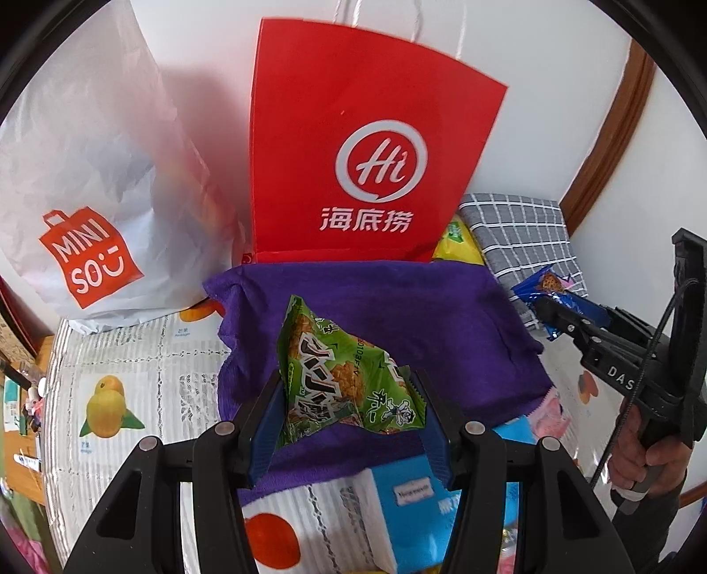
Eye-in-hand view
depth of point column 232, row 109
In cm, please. 21.4 cm
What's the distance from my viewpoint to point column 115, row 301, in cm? 18.2 cm
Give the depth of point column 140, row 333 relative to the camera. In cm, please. 22.9 cm
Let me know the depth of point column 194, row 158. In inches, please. 7.6 in
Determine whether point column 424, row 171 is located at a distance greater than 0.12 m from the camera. Yep
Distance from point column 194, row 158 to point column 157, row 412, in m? 0.234 m
